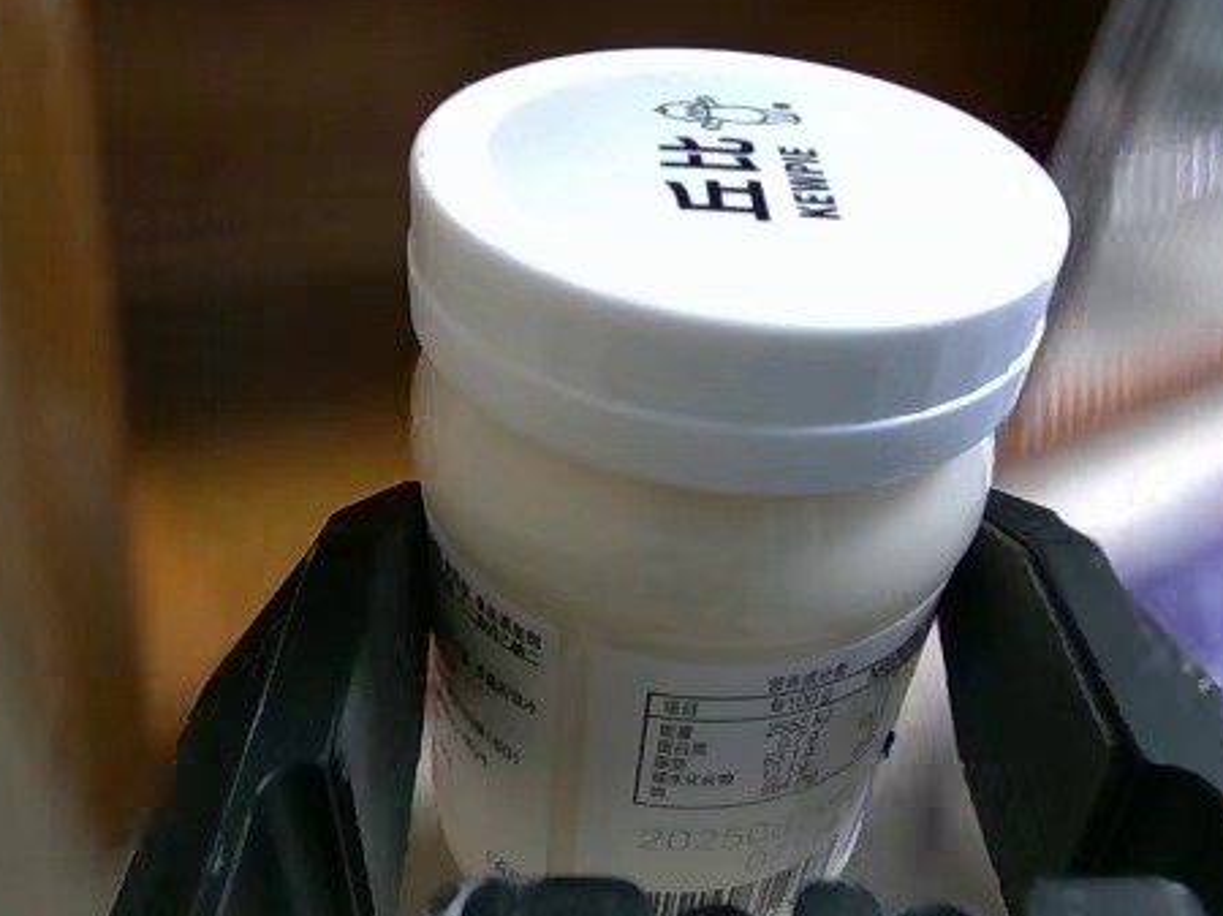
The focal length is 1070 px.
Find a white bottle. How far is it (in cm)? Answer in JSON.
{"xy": [729, 294], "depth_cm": 6.5}
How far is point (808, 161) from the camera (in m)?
0.08
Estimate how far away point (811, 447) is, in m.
0.07
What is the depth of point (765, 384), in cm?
6.5
